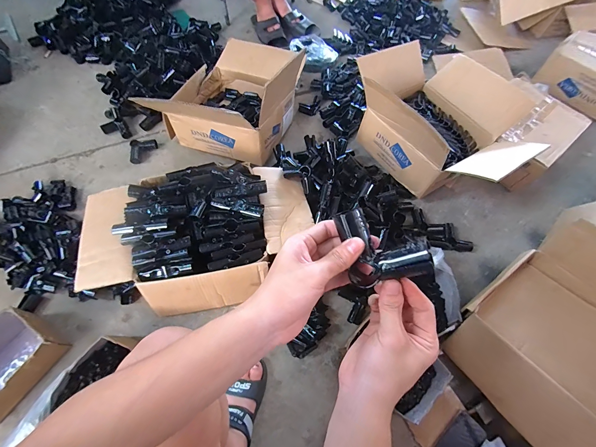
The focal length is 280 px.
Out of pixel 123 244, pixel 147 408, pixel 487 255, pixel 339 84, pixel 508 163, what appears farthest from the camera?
pixel 339 84

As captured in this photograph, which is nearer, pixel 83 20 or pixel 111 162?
pixel 111 162

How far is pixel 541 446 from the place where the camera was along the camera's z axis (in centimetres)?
56.7

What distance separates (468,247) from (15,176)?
1.416 meters

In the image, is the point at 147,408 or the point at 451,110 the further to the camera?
the point at 451,110

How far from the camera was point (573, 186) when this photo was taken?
3.311 ft

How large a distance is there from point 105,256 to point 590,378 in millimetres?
1113

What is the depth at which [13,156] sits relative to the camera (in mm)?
925

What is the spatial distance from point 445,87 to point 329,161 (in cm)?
52.4

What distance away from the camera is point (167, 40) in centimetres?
99.0

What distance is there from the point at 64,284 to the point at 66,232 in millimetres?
139

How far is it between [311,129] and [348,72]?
13.36 inches

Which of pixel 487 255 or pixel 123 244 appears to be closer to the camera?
pixel 123 244

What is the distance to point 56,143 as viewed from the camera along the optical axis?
38.08 inches

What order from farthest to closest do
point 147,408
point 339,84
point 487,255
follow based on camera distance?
point 339,84
point 487,255
point 147,408

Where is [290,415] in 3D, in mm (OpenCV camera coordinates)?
(-17, 455, 663)

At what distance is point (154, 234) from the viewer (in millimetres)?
646

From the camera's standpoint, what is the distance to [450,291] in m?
0.732

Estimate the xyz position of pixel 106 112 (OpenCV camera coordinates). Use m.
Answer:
(-0.680, -0.394, 0.994)

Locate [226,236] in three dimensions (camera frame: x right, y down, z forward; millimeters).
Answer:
(-172, 31, 670)

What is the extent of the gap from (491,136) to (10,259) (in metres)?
1.448

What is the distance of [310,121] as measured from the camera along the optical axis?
1.044 m

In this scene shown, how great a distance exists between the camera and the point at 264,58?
952 mm
